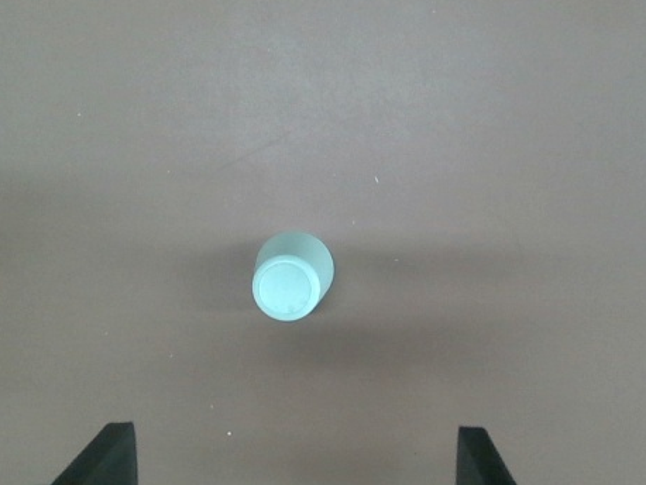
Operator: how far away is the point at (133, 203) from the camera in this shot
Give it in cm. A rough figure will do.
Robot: 53 cm
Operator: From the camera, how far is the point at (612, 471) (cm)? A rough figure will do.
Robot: 55 cm
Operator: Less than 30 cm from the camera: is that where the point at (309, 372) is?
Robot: No
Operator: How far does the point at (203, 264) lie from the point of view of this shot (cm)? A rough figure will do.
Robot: 54 cm
